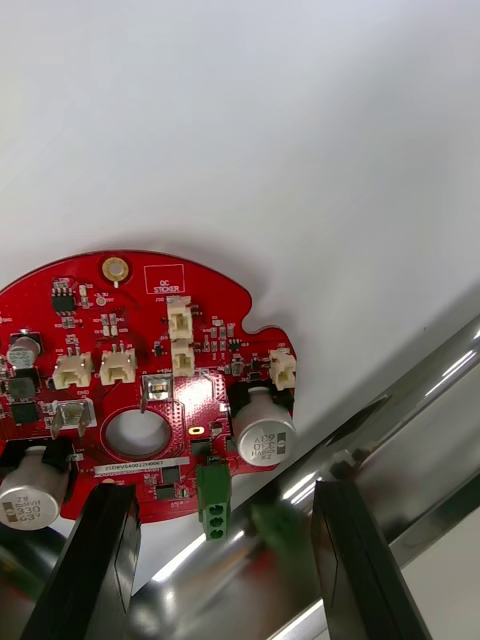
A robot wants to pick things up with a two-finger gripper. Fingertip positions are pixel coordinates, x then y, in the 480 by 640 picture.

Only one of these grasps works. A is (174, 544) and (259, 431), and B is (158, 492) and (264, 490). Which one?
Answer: B

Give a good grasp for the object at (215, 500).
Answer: [[160, 495], [262, 490]]

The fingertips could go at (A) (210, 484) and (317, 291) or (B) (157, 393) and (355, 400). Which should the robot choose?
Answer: B

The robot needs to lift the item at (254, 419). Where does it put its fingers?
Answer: [[148, 418], [366, 393]]

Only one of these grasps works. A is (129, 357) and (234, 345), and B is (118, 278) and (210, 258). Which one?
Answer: A

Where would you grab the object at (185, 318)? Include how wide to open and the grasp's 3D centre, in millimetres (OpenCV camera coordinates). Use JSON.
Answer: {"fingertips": [[123, 338], [236, 330]], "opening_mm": 28, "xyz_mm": [-12, 6, 99]}

